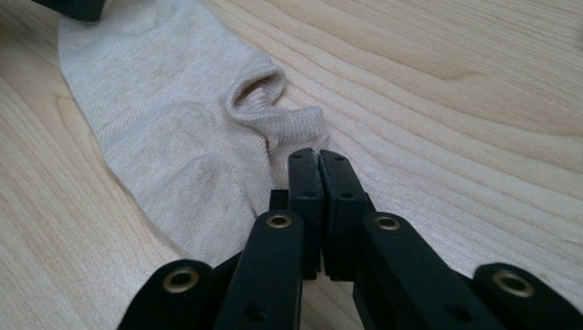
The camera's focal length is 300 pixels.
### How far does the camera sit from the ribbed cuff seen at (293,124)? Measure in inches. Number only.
4.1

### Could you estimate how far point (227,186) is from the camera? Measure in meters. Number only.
0.096

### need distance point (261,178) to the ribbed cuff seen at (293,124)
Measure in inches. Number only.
0.9

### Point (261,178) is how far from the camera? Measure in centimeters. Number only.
9.6

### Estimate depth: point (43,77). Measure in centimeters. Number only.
15.1

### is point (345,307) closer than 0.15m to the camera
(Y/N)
Y

